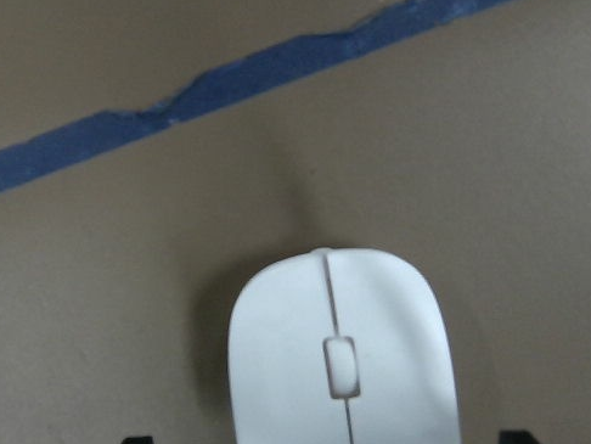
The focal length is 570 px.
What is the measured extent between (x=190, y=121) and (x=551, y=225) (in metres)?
0.104

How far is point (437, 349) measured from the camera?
0.464 ft

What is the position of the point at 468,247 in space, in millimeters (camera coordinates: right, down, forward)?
(49, 7, 160)

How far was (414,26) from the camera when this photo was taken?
148 mm

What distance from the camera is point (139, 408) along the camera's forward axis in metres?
0.161

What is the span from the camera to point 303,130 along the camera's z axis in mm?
150

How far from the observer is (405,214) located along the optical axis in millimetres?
157

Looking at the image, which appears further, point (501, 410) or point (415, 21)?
point (501, 410)

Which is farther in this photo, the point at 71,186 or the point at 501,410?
the point at 501,410

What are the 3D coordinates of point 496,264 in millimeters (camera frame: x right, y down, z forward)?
(57, 12, 161)

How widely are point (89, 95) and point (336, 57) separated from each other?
6.4 cm

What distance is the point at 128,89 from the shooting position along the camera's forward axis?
0.145 m

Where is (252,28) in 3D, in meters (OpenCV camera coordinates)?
(-0.011, -0.049, 0.145)

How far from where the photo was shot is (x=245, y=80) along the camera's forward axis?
147mm

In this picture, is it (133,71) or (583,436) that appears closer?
(133,71)

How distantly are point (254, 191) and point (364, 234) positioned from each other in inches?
1.27

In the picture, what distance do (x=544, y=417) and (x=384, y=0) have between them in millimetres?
130

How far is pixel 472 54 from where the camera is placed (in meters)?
0.151

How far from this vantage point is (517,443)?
0.135 m

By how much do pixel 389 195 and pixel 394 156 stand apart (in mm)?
11

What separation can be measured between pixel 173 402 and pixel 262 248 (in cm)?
5.2
